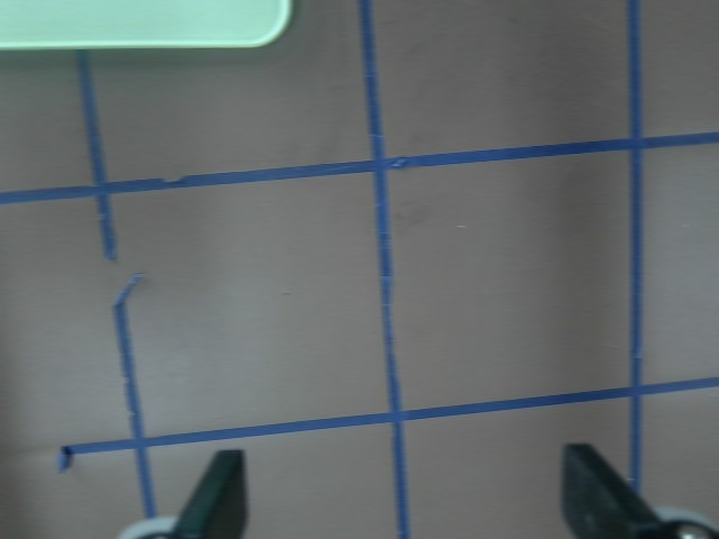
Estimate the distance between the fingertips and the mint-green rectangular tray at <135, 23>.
427 millimeters
